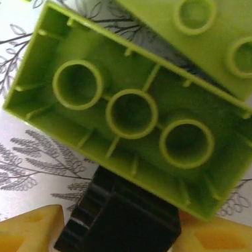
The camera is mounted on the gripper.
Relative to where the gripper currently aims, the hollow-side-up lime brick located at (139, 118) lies 1 centimetre to the right and 4 centimetres up.
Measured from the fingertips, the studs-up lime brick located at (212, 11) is 7 centimetres away.
